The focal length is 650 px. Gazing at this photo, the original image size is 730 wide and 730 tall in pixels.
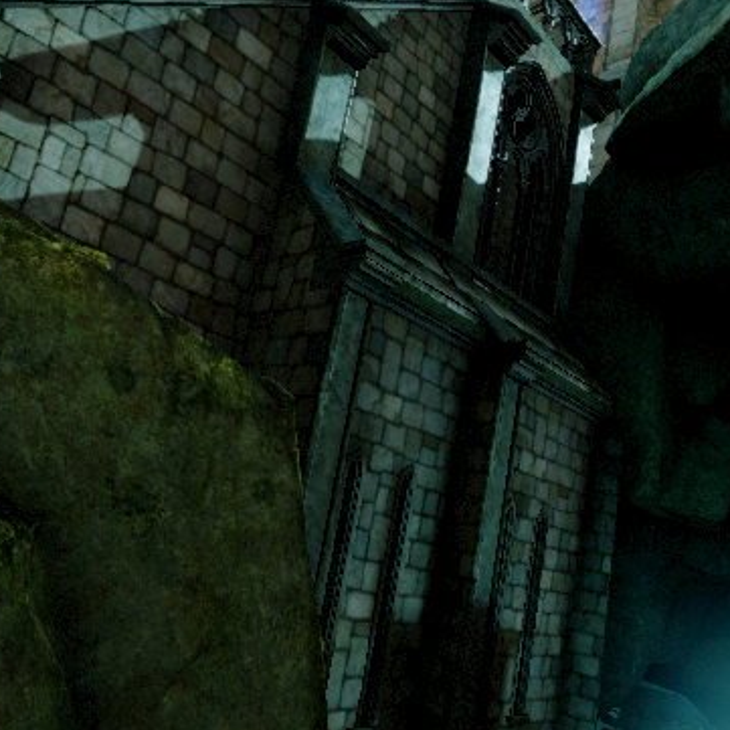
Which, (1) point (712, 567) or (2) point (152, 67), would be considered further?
(1) point (712, 567)

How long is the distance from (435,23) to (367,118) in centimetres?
254

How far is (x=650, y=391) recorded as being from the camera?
459 inches

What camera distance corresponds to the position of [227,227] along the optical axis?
7456mm

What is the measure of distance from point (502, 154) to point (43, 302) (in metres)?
10.8

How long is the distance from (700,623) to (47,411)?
15.6 m

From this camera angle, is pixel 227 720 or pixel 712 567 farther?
pixel 712 567

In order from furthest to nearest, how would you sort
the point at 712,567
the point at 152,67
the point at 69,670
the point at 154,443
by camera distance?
the point at 712,567
the point at 152,67
the point at 154,443
the point at 69,670

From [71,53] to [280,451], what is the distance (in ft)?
17.9

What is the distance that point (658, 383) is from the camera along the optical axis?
11.7 metres

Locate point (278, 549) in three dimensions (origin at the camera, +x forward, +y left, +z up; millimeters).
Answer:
(2495, 351, -722)

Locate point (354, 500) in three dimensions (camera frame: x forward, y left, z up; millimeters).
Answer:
(7450, 155, -1565)

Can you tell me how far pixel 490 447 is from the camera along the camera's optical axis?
335 inches

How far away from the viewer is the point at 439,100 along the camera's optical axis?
416 inches

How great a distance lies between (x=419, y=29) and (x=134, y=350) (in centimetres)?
946

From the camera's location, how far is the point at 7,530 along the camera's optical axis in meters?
1.65

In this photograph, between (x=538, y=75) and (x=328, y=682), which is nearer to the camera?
(x=328, y=682)

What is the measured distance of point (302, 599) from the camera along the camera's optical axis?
248cm

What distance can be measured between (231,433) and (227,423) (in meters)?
0.05

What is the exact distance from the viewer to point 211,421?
8.39 feet

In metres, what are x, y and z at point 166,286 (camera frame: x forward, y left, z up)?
(6.83, 2.17, 0.85)

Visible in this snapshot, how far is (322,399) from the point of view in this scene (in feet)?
20.7

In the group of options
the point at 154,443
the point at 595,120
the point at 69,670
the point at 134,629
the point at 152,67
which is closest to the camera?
the point at 69,670
